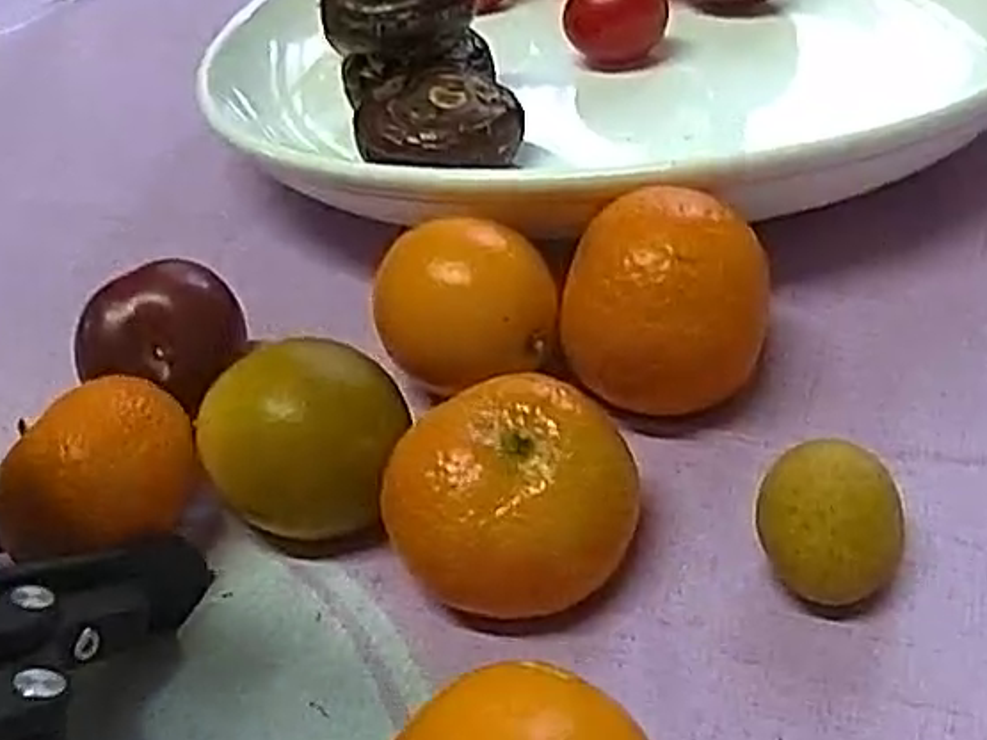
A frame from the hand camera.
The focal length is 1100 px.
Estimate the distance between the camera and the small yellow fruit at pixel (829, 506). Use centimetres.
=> 17.1cm.
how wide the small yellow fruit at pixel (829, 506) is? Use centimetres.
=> 2.4cm.
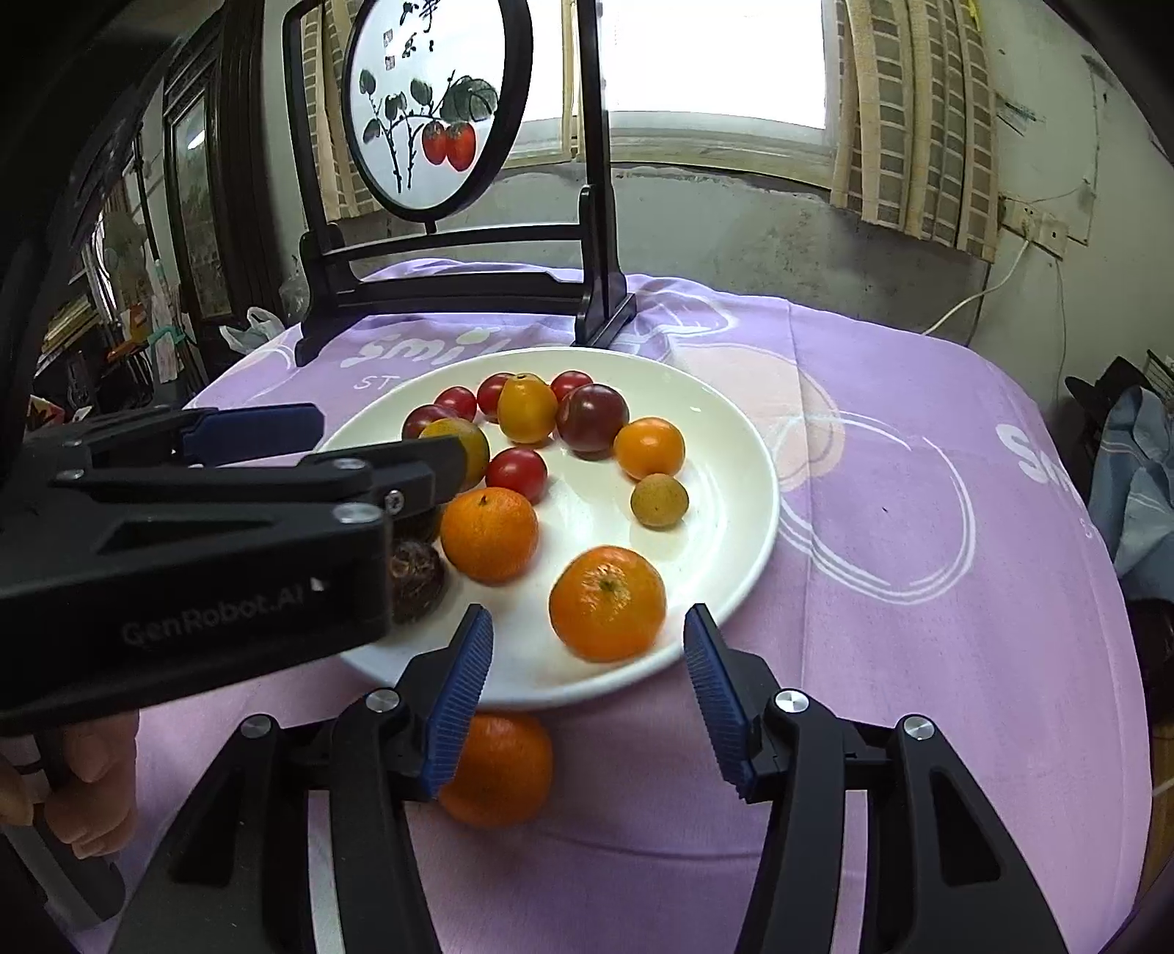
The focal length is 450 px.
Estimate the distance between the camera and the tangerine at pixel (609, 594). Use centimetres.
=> 15.7cm.
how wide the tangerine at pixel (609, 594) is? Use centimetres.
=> 4.1cm.
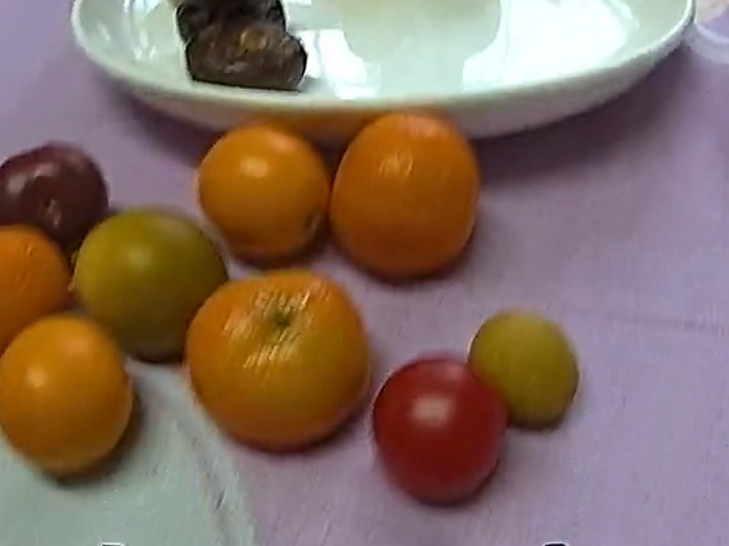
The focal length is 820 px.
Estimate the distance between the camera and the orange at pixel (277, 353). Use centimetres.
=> 17.9cm.
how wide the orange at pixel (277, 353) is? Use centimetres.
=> 4.2cm.
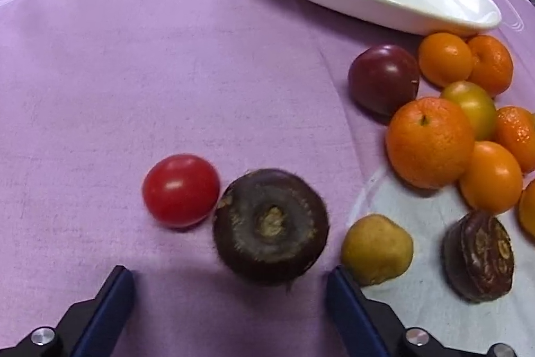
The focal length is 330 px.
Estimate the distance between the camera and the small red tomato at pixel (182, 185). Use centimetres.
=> 11.5cm.
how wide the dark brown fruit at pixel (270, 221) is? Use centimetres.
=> 4.1cm.
